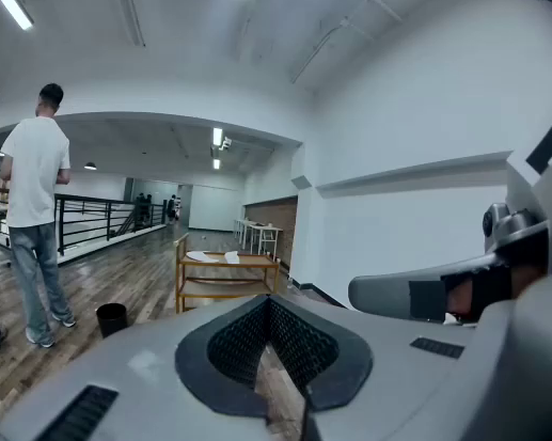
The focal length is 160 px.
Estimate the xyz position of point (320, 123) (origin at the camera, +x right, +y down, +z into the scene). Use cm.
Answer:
(68.1, -143.6, 215.5)

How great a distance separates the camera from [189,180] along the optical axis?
5.351m

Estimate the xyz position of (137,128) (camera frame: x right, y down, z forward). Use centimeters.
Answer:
(-394.8, -264.7, 332.2)

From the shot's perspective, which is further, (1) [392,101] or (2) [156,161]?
(2) [156,161]

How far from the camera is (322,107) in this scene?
82.94 inches

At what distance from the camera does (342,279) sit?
1807 mm

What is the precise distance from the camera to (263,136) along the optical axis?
2130 mm

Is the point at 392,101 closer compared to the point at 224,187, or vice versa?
the point at 392,101

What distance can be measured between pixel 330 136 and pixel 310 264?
1.766 m

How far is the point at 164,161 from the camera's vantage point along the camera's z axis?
4912 millimetres

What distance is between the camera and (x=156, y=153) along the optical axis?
4.727 metres

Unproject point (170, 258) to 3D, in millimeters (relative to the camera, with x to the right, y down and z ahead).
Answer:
(-1994, 745, 2678)

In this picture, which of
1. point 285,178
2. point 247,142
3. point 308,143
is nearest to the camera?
point 308,143

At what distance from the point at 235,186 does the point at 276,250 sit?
138.01 inches

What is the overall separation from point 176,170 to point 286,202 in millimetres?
4425

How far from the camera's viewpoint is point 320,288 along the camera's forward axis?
2.106 m

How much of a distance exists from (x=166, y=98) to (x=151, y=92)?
0.258m

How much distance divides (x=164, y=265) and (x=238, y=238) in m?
3.566

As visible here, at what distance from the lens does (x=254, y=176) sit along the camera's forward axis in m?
5.624

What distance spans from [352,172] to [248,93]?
68.89 inches

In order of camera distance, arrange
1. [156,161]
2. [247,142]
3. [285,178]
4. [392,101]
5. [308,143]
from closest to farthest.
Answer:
[392,101] < [308,143] < [285,178] < [247,142] < [156,161]

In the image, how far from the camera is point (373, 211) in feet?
5.055

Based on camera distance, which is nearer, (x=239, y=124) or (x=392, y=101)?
(x=392, y=101)
